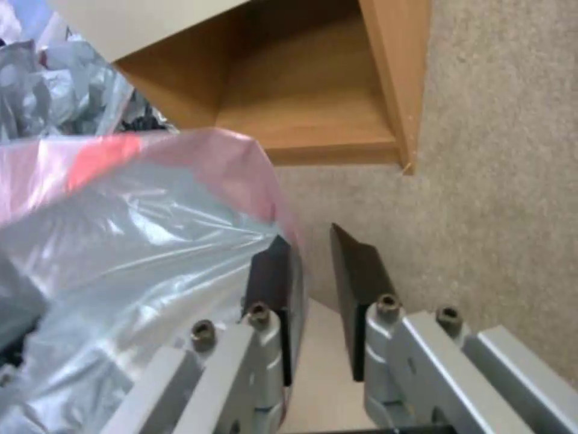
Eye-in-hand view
Along the camera's viewing axis, the point at (433, 285) is 15.4 in out.
The actual distance between the point at (115, 124) and the point at (435, 88) is close to 31.5 in.
As for the point at (332, 152) and the point at (174, 28), the farther away is the point at (332, 152).
Relative to the camera, the point at (545, 187) sits at a depth of 14.3 in.
